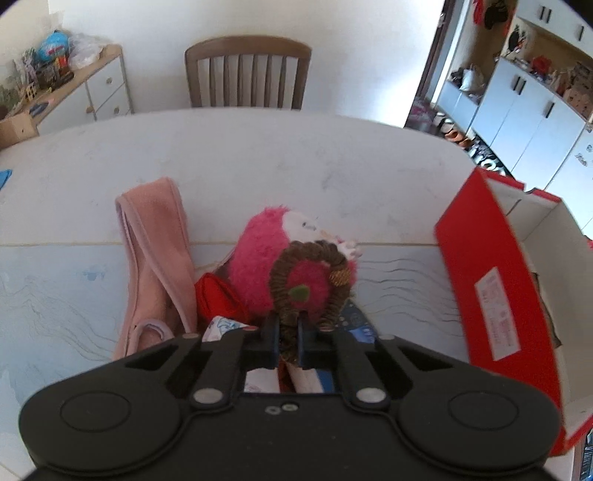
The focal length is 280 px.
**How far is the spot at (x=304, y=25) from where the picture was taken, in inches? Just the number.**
30.2

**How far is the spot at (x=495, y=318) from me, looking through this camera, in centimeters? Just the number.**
18.1

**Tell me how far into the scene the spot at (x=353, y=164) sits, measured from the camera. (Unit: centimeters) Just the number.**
36.6

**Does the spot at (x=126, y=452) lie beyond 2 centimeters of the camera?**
Yes.

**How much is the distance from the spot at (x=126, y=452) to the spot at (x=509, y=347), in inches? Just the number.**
9.4

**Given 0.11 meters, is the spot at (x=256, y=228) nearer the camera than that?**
No.

